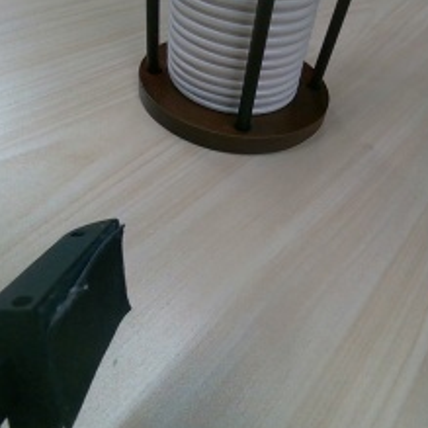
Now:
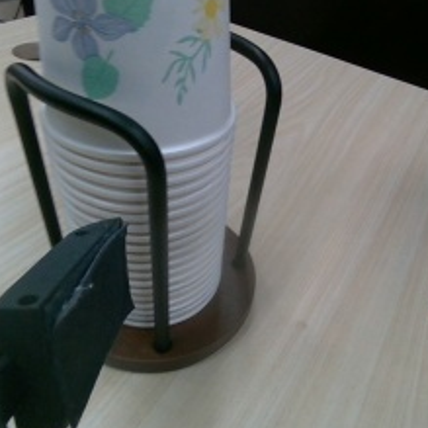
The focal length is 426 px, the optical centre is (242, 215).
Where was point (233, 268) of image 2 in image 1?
[308, 89]
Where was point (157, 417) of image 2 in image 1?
[234, 182]
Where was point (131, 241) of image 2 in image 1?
out of view
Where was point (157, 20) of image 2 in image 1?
out of view
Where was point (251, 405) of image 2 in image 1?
[320, 190]
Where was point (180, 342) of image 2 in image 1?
[259, 128]
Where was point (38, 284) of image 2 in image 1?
on the gripper
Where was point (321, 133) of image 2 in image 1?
[393, 18]
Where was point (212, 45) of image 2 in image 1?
out of view
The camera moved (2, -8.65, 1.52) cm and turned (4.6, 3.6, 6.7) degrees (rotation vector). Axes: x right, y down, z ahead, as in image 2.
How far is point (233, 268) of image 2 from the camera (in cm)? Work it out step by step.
Match in image 1: (308, 89)
Lens distortion: small
With the camera's turn undone = (308, 89) rotated by (-4.6, -3.6, -6.7) degrees = (267, 121)
Shift in y = 121 - 268 = -147 px
Pixels from centre = 121 - 215 = -94 px
Depth = (focal length * move down - pixels from centre * move ahead) / shift = (426 * (-8.65) - (-94) * 1.52) / (-147) = (-3684.9 - (-142.88)) / (-147) = -3542.02 / (-147) = 24.1 cm
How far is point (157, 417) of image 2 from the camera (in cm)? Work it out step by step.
Match in image 1: (234, 182)
Lens distortion: small
With the camera's turn undone = (234, 182) rotated by (-4.6, -3.6, -6.7) degrees = (205, 219)
Shift in y = 219 - 417 = -198 px
Pixels from centre = 219 - 215 = 4 px
Depth = (focal length * move down - pixels from centre * move ahead) / shift = (426 * (-8.65) - 4 * 1.52) / (-198) = (-3684.9 - 6.08) / (-198) = -3690.98 / (-198) = 18.6 cm
